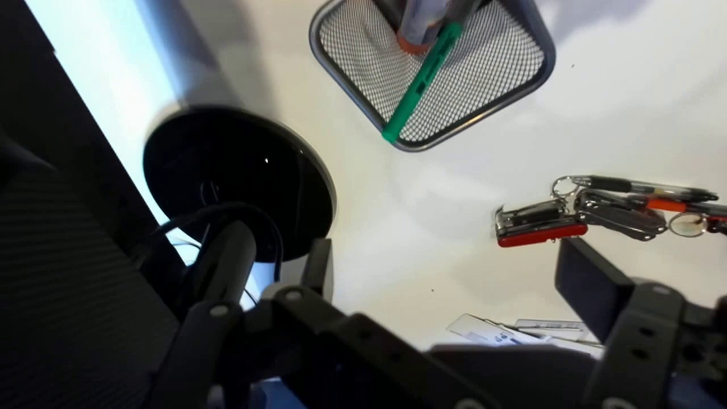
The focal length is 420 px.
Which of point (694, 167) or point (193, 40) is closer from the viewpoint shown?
point (193, 40)

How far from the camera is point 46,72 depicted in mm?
217

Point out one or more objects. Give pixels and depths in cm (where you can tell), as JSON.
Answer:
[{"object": "paper glue", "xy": [420, 26], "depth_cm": 25.8}, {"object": "green marker", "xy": [422, 85]}]

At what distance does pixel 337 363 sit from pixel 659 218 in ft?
1.453

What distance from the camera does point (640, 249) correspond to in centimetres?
46.6

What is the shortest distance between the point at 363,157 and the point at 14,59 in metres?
0.260

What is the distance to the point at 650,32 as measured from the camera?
0.299m

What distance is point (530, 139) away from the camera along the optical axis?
371mm

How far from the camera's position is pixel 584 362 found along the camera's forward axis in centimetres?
9.2

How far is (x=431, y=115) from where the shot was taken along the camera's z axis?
25.0 centimetres

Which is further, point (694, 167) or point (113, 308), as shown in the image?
point (694, 167)

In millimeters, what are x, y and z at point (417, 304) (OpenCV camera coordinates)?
(71, 134, 574)

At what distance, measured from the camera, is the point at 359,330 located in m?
0.093

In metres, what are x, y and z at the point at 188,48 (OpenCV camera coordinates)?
(-0.140, -0.125, 0.328)

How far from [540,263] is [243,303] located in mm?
397

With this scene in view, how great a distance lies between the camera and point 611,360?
0.081m

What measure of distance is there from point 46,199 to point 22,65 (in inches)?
2.74

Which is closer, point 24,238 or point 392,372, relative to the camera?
point 392,372
